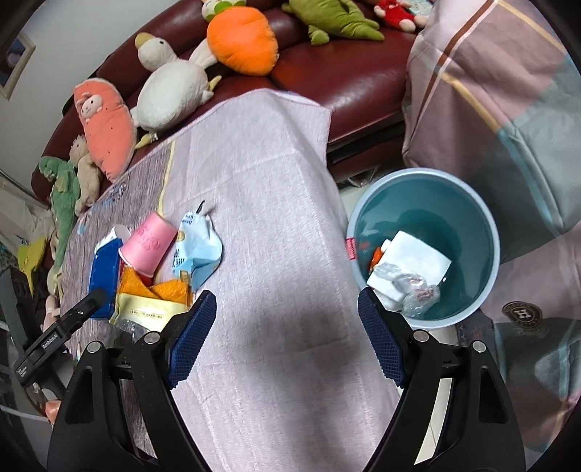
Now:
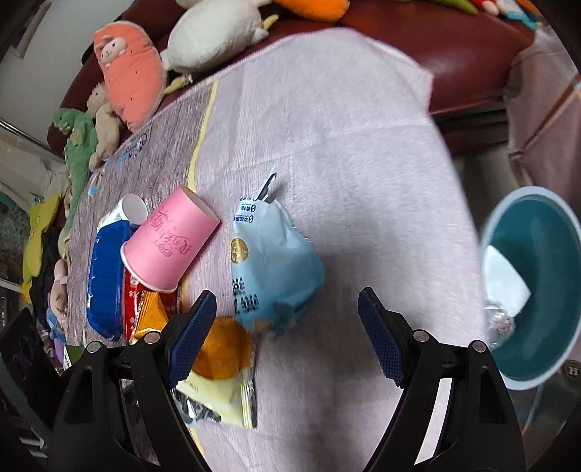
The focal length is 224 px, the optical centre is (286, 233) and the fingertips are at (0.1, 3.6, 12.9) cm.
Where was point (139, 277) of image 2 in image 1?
[130, 264]
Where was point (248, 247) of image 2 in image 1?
[185, 235]
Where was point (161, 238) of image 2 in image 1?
[143, 239]
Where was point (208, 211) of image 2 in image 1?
[171, 226]
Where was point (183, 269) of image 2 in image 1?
[157, 261]
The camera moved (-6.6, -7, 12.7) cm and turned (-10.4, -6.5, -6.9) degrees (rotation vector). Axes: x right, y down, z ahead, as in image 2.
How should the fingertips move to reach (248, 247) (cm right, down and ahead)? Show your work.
Same point in image 1: (185, 235)
Lens distortion: small
Corrected for the turn = (185, 235) rotated by (10.4, 6.5, 6.9) degrees = (215, 184)
Parallax in y = 184 - 247 = -63 px
Pixels from centre = 184 - 233 = -49 px
Depth = (focal length * move down - pixels from centre * move ahead) / parallax = (224 * (-7) - (-49) * 12.7) / (-63) = (-1568 - (-622.3)) / (-63) = -945.7 / (-63) = 15.0 cm
Right of the camera = (x - centre x) * depth / focal length = (248 - 286) * 15.0 / 224 = -2.5 cm
Down from the camera = (y - centre y) * depth / focal length = (247 - 233) * 15.0 / 224 = 0.9 cm
Offset = (right, down, depth) - fingertips = (-2.5, 0.9, 15.0) - (0.1, 3.6, 12.9) = (-2.6, -2.7, 2.1) cm
Between the fingers? no
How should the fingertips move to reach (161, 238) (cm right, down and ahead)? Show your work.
Same point in image 1: (143, 239)
Lens distortion: too large to triangulate
Depth by eye: about 16.7 cm
Right of the camera: about -10.6 cm
Down from the camera: about 0.4 cm
Offset = (right, down, depth) - fingertips = (-10.6, 0.4, 16.7) - (0.1, 3.6, 12.9) = (-10.7, -3.2, 3.8) cm
Between the fingers? no
